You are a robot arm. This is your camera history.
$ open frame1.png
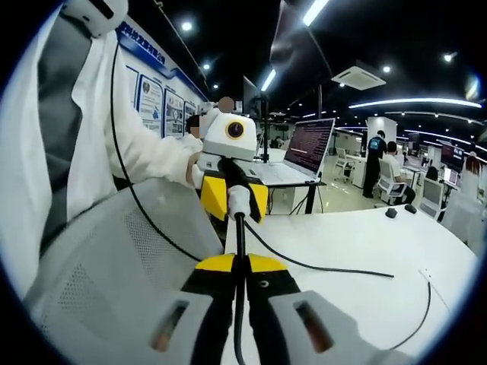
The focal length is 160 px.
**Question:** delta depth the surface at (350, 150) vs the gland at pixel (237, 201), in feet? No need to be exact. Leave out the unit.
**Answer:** 15

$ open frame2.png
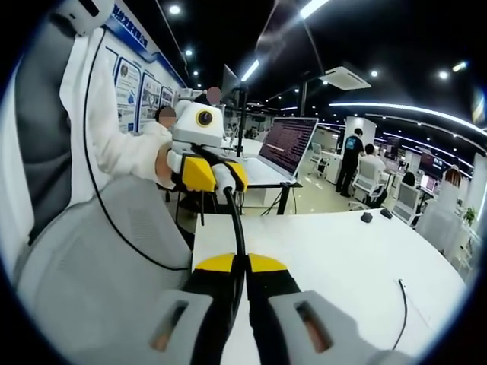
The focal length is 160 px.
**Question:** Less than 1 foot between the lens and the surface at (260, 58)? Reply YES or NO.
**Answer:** NO

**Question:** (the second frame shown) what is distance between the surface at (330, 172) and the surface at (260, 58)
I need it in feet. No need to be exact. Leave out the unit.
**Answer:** 13

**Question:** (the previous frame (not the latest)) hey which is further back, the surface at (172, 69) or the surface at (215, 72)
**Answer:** surface at (215, 72)

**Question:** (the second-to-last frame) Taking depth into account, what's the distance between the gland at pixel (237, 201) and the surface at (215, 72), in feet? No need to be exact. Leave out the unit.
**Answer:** 15

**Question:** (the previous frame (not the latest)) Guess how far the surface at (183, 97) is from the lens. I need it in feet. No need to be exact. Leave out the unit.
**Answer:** 10

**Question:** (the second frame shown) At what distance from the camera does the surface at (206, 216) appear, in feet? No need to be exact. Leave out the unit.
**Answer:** 2

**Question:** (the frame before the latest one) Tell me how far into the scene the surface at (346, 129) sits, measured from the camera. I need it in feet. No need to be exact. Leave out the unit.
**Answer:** 16

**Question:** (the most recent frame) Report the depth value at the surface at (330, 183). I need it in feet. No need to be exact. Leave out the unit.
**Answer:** 13

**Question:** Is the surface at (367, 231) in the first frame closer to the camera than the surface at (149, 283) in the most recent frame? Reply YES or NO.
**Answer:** NO

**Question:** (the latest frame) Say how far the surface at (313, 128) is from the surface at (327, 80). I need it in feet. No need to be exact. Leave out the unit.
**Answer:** 11

